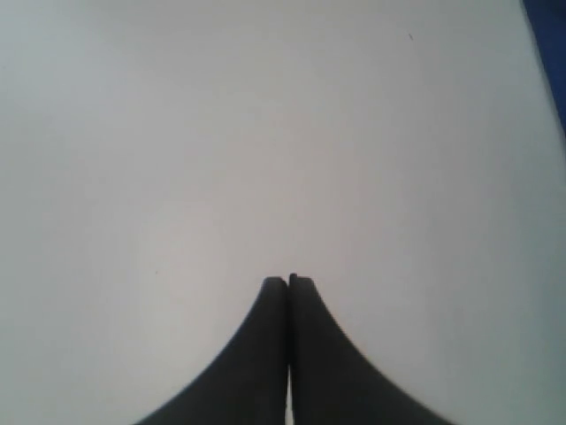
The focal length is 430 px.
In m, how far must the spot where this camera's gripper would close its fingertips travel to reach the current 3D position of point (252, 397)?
0.054

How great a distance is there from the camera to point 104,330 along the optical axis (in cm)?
33.0

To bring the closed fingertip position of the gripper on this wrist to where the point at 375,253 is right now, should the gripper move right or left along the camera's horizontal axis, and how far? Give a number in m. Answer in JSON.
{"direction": "right", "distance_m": 0.069}

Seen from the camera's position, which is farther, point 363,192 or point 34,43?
point 34,43

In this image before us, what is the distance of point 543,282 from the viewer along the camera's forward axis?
1.022 feet

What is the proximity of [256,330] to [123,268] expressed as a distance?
0.282 meters

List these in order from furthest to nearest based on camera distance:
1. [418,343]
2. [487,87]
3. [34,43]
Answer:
[34,43] → [487,87] → [418,343]

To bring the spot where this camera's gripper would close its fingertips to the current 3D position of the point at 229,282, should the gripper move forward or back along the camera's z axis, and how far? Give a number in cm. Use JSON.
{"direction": "forward", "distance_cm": 21.2}

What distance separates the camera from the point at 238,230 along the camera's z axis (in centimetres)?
34.2

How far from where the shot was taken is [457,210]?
0.331 m

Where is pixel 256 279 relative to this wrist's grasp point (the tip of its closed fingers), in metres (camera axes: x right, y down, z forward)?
(-0.021, 0.034, 0.210)

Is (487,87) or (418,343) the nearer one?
(418,343)

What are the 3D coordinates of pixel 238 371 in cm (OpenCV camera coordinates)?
(-0.7, 3.0, 7.3)

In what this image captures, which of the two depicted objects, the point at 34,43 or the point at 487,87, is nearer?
the point at 487,87

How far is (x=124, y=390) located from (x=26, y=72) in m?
0.290

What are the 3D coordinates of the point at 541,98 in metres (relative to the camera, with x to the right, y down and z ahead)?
(0.205, -0.074, 0.347)

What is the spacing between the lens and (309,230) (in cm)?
33.6

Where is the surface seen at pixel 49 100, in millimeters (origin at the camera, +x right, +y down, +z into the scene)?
(-205, -82, 389)

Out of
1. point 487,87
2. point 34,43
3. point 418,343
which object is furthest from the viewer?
point 34,43

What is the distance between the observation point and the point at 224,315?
12.80 inches

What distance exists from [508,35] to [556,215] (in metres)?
0.151

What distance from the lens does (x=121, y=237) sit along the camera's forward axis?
13.73 inches

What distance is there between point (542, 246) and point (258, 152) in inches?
8.79

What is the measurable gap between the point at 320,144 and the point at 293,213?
62 millimetres

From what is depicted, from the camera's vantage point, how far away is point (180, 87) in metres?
0.380

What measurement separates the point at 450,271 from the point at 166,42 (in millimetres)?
306

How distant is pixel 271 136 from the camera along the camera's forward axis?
360 mm
